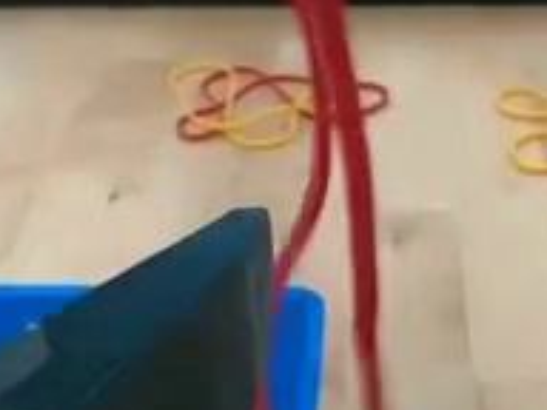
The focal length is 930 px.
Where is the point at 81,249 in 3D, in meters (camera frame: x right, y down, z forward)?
(-0.077, 0.017, 0.407)

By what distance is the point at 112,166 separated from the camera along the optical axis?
0.452m

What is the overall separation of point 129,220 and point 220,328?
0.334 metres

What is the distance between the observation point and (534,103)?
1.531ft

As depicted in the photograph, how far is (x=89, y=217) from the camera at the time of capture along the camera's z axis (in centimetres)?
42.4

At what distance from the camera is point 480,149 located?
17.28 inches

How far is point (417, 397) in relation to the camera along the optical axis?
12.97 inches

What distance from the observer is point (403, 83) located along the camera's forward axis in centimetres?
49.1

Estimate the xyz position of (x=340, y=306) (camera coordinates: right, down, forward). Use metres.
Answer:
(0.028, 0.039, 0.367)

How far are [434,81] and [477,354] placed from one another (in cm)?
19.4

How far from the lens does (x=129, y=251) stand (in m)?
0.403

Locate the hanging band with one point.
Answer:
(320, 101)

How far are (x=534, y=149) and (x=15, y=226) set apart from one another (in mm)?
237

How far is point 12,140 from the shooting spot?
475 millimetres
